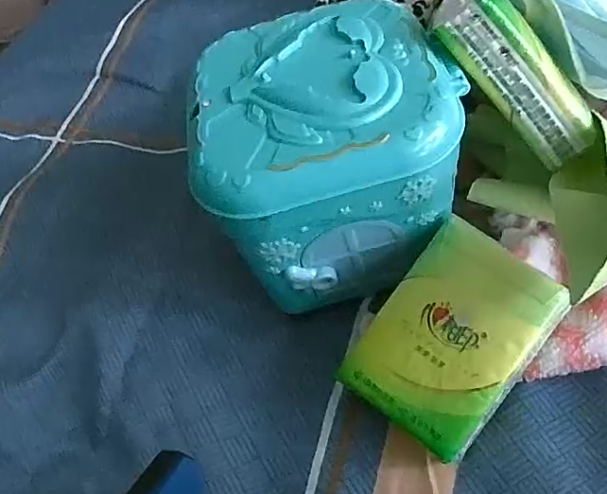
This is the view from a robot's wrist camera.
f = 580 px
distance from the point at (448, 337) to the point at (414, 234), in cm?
That's roughly 3.8 cm.
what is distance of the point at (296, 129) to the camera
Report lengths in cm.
I'd estimate 15.7 cm.
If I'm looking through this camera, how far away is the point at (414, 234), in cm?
It's roughly 18.6 cm from the lens.
